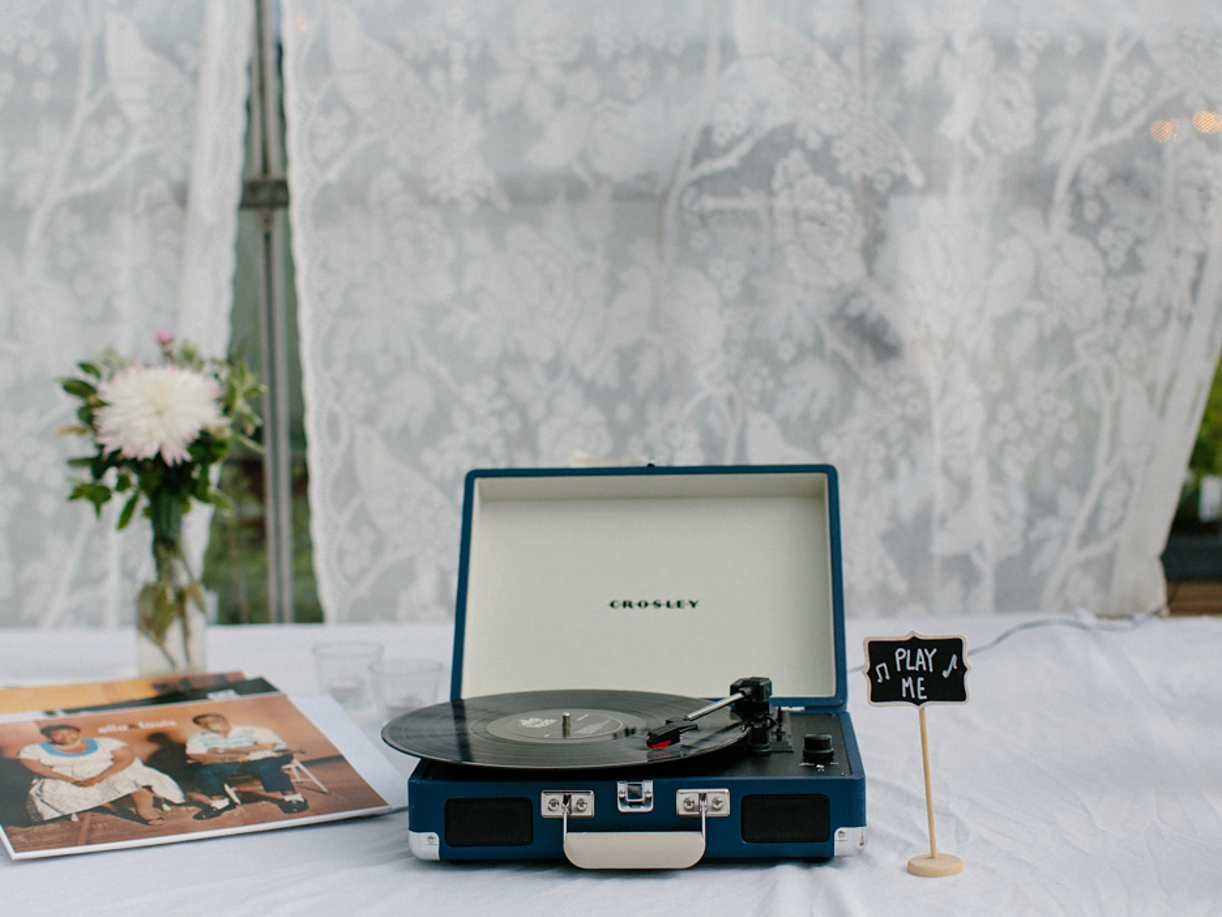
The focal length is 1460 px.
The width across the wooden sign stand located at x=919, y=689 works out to 0.2 ft.
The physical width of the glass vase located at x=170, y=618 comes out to 0.2 ft.
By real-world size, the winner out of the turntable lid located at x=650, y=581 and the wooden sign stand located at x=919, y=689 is the turntable lid.
